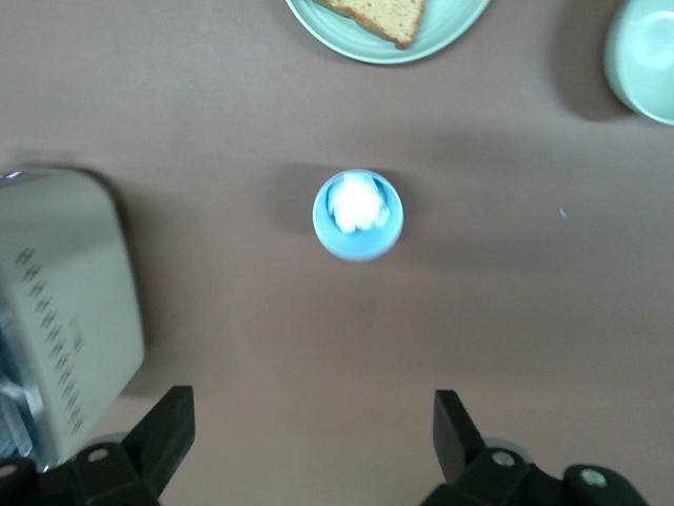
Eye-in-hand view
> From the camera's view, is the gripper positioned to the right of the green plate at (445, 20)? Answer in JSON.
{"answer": false}
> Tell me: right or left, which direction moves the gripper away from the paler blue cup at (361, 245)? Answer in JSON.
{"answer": "left"}
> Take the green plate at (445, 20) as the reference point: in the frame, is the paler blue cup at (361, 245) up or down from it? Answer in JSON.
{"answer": "down"}
